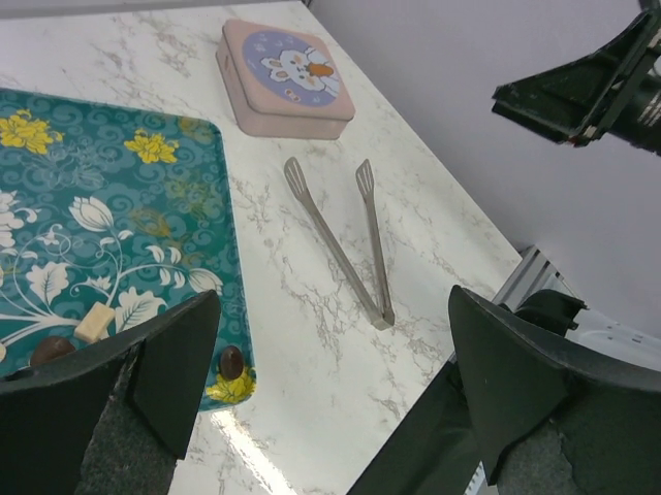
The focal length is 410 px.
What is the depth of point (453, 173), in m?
0.86
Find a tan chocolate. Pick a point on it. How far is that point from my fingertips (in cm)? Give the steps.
Where the fingertips would meet: pixel (331, 299), depth ≈ 14.9 cm
Tan chocolate: pixel (94, 323), depth ≈ 37.7 cm
Ahead = object depth − fingertip depth = 37.7 − 14.9 = 22.8 cm
Right of the fingertips ≈ -22.5 cm
Down from the fingertips ≈ 5.1 cm
Distance = √(ahead² + right² + down²) = √(22.8² + (-22.5)² + 5.1²) = 32.4 cm
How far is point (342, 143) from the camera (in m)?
0.69
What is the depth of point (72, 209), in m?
0.43
